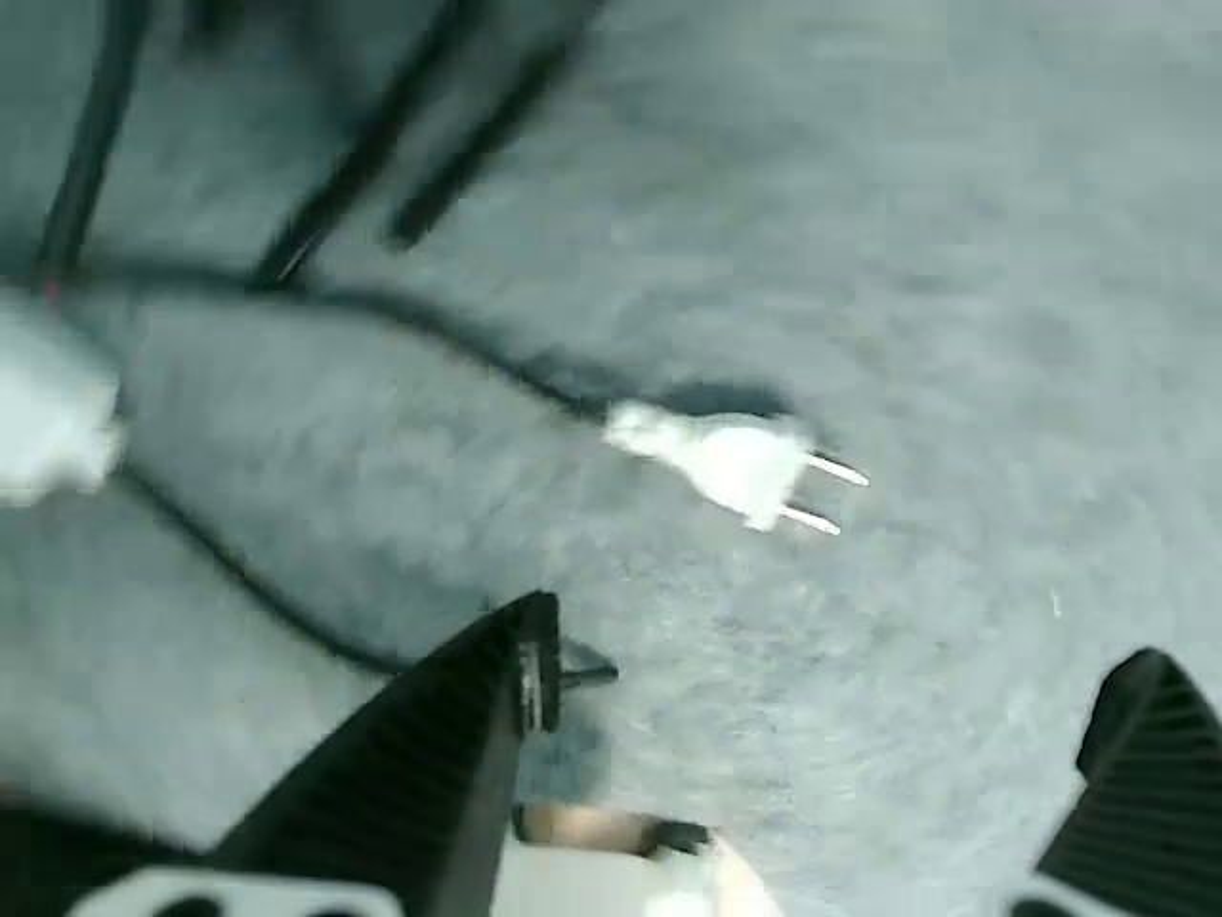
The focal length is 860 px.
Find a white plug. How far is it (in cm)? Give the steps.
Pixel: (722, 455)
Opposite edges: (707, 498), (755, 417)
Size in pixels = √((755 − 707)² + (498 − 417)²) = 94 px
Actual size ≈ 2.0 cm
Distance from the camera = focal length × actual size / size in pixels = 860 × 2.0 / 94 = 18.3 cm
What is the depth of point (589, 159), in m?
0.165
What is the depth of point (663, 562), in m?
0.198
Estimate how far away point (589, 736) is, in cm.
21.6
